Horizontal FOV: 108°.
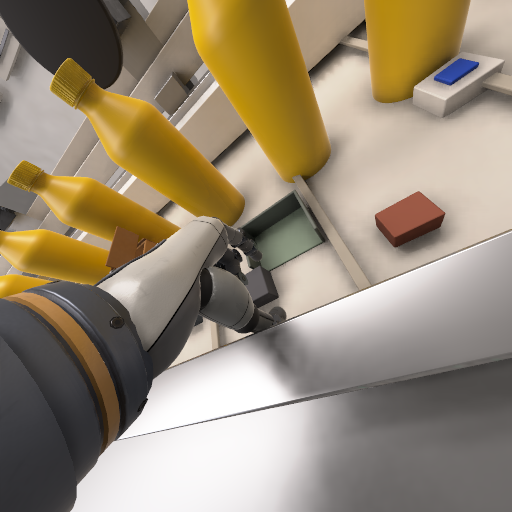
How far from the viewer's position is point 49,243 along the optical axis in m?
0.43

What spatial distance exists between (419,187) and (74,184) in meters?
0.57

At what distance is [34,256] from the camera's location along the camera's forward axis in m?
0.41

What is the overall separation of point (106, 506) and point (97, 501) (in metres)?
0.02

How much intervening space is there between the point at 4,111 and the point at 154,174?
3994 mm

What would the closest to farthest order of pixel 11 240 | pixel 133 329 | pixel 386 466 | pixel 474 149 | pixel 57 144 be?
pixel 133 329 → pixel 386 466 → pixel 474 149 → pixel 11 240 → pixel 57 144

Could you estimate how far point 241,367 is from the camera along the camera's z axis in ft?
0.38

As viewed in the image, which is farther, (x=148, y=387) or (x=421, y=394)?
(x=421, y=394)

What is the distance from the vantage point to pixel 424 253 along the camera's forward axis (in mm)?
210

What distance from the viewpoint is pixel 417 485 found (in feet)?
0.28

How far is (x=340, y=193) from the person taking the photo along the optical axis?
0.30 metres

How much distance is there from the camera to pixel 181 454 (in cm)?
16.1

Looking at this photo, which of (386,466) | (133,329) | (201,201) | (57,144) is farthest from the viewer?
(57,144)

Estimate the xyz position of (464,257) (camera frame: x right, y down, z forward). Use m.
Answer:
(0.089, 0.001, 0.078)

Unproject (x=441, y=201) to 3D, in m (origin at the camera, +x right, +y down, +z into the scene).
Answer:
(0.222, -0.065, 0.219)

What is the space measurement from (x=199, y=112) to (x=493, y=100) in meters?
0.55

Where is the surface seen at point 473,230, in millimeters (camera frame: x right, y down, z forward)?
(230, -27, 194)

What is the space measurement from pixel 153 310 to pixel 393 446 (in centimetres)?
13.8

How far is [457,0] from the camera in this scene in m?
0.21

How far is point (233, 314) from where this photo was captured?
0.11 metres

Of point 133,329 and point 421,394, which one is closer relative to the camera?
point 133,329

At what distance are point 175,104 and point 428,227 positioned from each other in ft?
2.21

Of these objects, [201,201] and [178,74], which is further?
[178,74]
